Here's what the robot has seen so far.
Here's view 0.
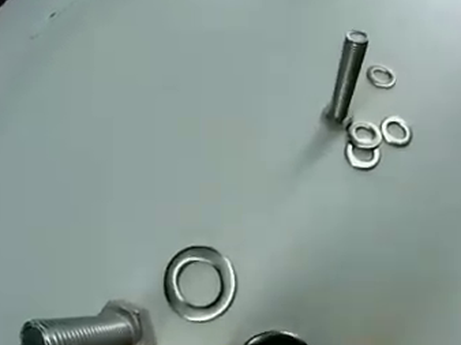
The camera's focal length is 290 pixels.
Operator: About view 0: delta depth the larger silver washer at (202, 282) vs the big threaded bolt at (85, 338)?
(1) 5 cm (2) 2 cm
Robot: 1
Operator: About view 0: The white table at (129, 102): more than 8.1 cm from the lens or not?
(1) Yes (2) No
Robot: 1
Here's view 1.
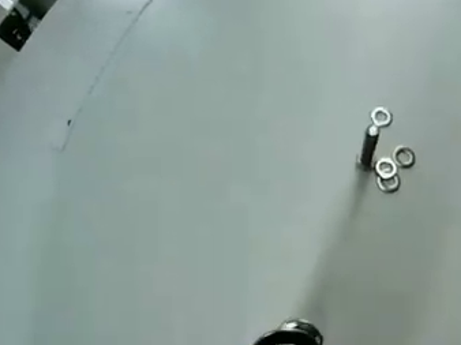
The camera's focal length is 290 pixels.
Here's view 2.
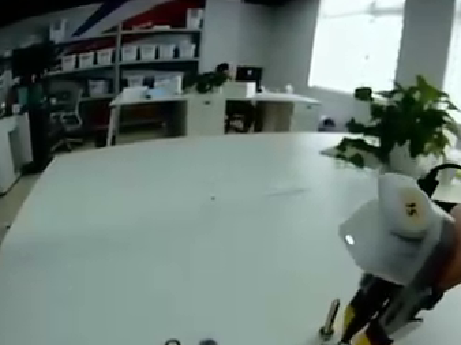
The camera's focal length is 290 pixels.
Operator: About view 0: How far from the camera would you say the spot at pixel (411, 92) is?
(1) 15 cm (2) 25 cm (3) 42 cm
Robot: 1
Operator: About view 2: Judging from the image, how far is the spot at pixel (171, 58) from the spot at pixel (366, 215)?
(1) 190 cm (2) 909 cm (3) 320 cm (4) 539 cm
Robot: 4
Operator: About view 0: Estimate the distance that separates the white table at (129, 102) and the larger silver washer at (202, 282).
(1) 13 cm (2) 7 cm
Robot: 1
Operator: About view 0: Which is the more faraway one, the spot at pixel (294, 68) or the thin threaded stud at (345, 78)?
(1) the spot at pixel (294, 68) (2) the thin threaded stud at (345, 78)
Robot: 1
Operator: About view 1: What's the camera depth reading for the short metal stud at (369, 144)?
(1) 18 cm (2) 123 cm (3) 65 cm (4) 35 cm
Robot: 1
